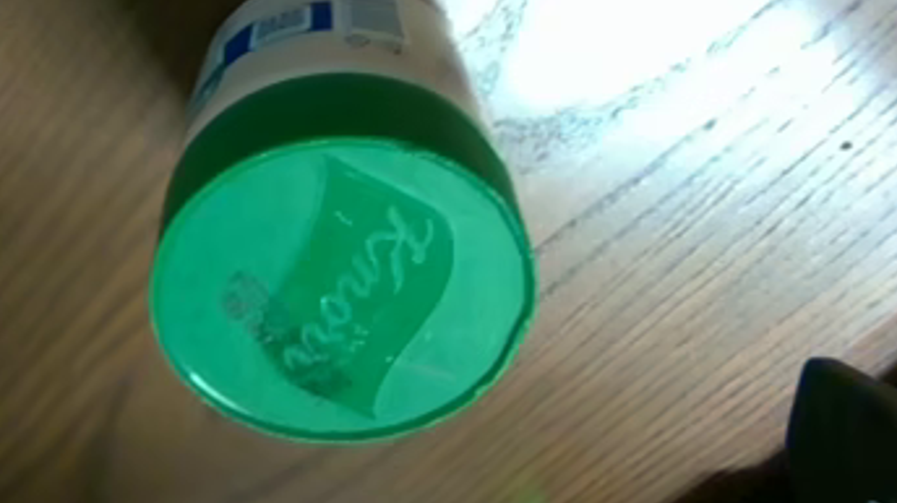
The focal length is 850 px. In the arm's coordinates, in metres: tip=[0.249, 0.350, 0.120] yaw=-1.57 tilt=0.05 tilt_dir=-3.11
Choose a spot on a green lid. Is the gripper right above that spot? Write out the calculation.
Green lid: pixel (340, 290)
Going straight down, the gripper lands at: (344, 236)
Error right in the picture ≈ -0.001 m
Error up in the picture ≈ -0.011 m
Picture right, in the arm's axes = (cos(yaw), sin(yaw)) = (cos(-1.57), sin(-1.57)) = (0.001, -1.000)
Picture up, in the arm's axes = (-sin(yaw), cos(yaw)) = (1.000, 0.001)
Move = error right × picture right + error up × picture up = -0.001 × (0.001, -1.000) + (-0.011) × (1.000, 0.001) = (-0.011, 0.001) m
Target = tip + move = (0.249, 0.350) + (-0.011, 0.001) = (0.238, 0.351) m
Distance to move = √((-0.011)² + 0.001²) = 0.011 m
Lined up (within 0.02 m)? 0.011 < 0.02, so yes
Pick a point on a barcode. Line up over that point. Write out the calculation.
Barcode: pixel (374, 9)
Going straight down, the gripper lands at: (344, 236)
Error right in the picture ≈ 0.005 m
Error up in the picture ≈ 0.020 m
Picture right, in the arm's axes = (cos(yaw), sin(yaw)) = (cos(-1.57), sin(-1.57)) = (0.001, -1.000)
Picture up, in the arm's axes = (-sin(yaw), cos(yaw)) = (1.000, 0.001)
Move = error right × picture right + error up × picture up = 0.005 × (0.001, -1.000) + 0.020 × (1.000, 0.001) = (0.020, -0.005) m
Target = tip + move = (0.249, 0.350) + (0.020, -0.005) = (0.269, 0.345) m
Distance to move = √(0.020² + (-0.005)²) = 0.021 m
Lined up already (within 0.02 m)? 0.021 ≥ 0.02, so no
